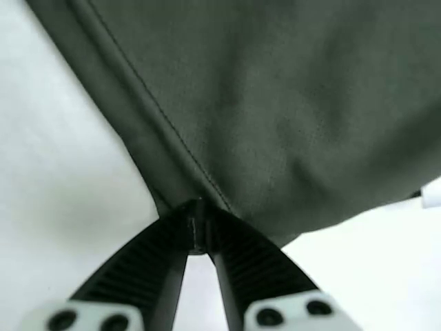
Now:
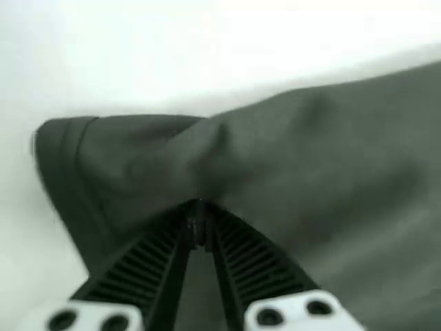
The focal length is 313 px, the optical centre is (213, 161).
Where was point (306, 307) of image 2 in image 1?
on the gripper
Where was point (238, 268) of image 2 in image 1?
on the gripper
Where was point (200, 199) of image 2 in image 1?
moved
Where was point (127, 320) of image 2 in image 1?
on the gripper
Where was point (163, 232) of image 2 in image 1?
on the gripper
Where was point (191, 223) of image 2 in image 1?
on the gripper
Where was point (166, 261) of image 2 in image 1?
on the gripper
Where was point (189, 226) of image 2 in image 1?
on the gripper
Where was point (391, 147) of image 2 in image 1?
out of view
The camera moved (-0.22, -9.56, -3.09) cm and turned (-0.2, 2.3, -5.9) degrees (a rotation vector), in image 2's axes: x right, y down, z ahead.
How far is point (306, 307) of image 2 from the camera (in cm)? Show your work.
Match in image 1: it moves with the camera, so can't triangulate
Estimated depth ≈ 7.5 cm
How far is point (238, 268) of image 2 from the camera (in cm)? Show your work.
Match in image 1: it moves with the camera, so can't triangulate
Estimated depth ≈ 9.1 cm
